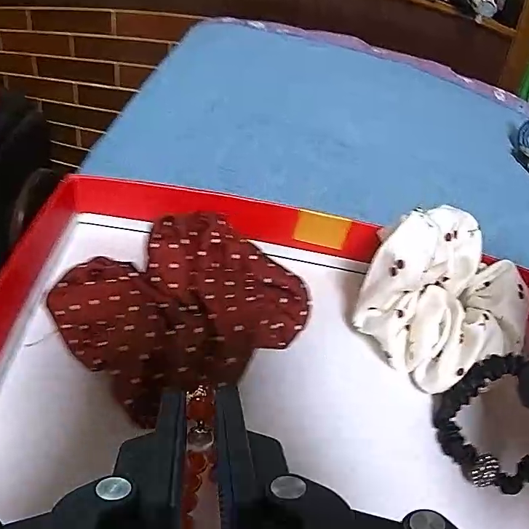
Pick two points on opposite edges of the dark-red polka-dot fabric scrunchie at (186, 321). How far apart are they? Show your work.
Actual span ≈ 8.3 cm
Edges: (83, 364), (271, 259)
Apparent span = √((271 − 83)² + (364 − 259)²) = 215 px
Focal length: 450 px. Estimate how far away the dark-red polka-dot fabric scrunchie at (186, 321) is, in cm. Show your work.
Depth = focal length × actual span / apparent span = 450 × 8.3 / 215 = 17.4 cm
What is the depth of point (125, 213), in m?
0.221
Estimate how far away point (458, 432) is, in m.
0.158
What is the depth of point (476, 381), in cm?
15.7
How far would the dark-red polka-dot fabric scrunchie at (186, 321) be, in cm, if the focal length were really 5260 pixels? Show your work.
Depth = focal length × actual span / apparent span = 5260 × 8.3 / 215 = 203.1 cm
